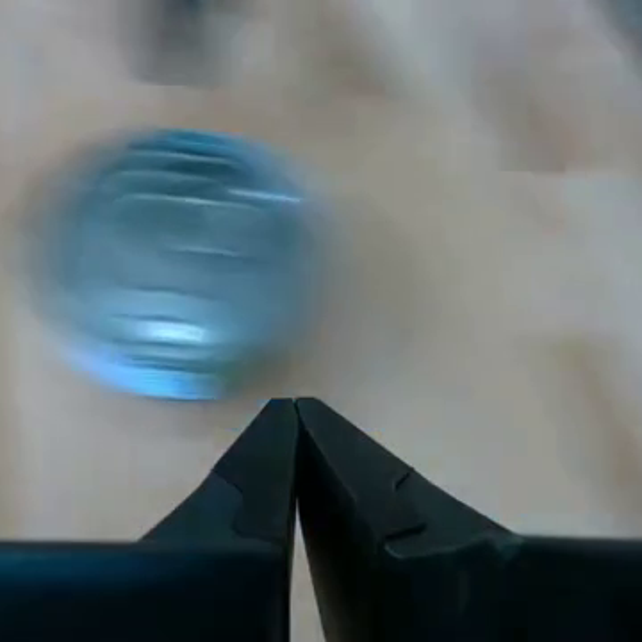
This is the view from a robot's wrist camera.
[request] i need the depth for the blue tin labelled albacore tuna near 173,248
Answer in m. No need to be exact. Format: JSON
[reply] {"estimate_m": 0.21}
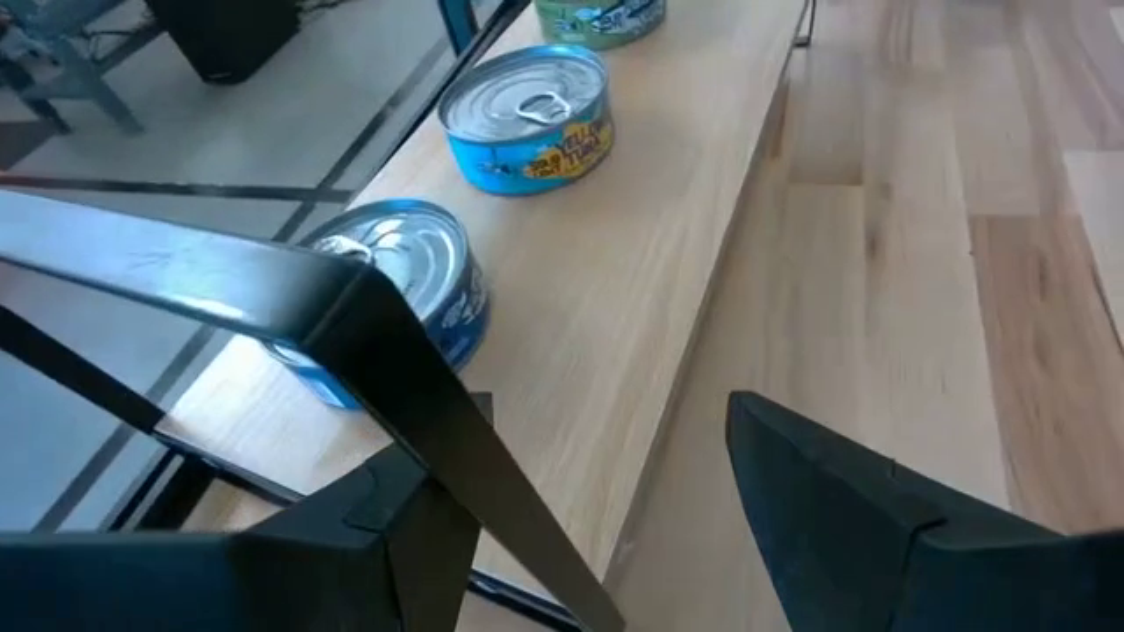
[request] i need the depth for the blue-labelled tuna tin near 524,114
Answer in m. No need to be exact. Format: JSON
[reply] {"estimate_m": 0.27}
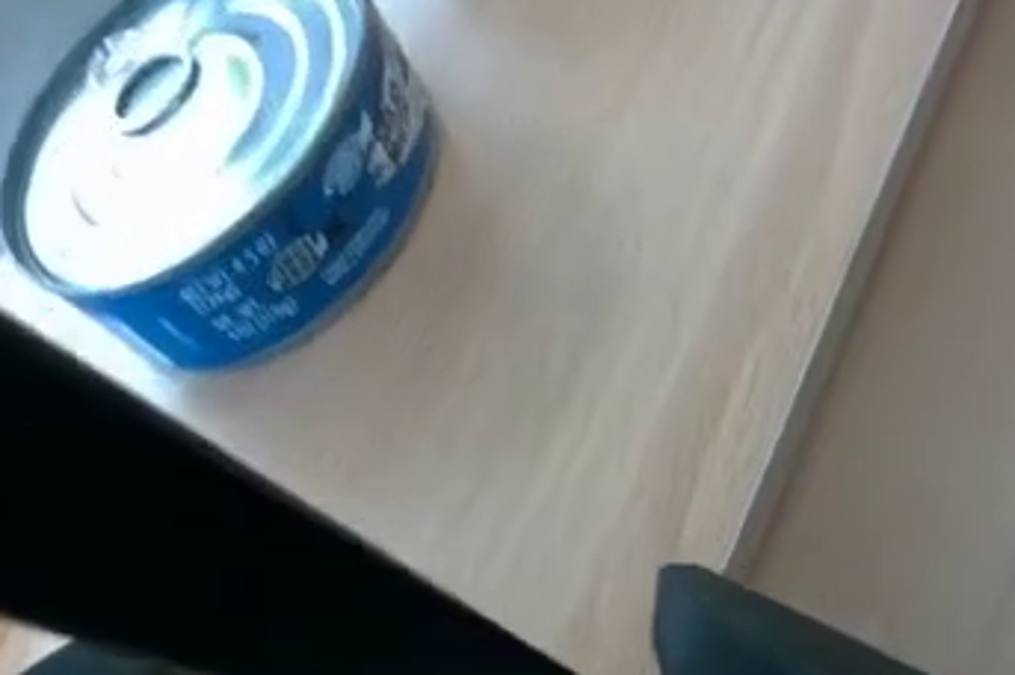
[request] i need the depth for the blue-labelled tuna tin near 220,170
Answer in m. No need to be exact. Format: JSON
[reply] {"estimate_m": 0.18}
